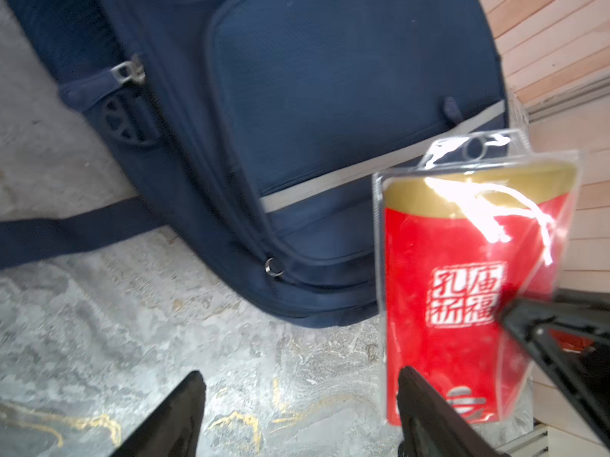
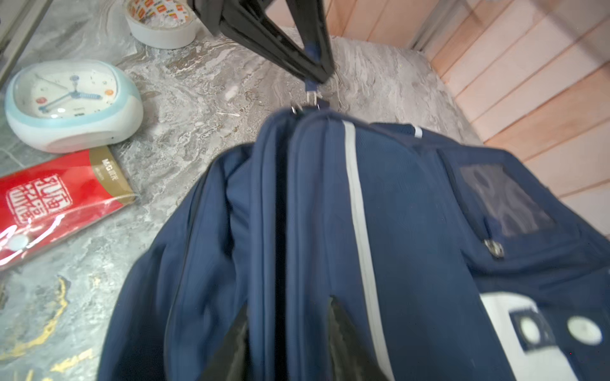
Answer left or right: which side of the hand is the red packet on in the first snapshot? right
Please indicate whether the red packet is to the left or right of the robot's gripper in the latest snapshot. left
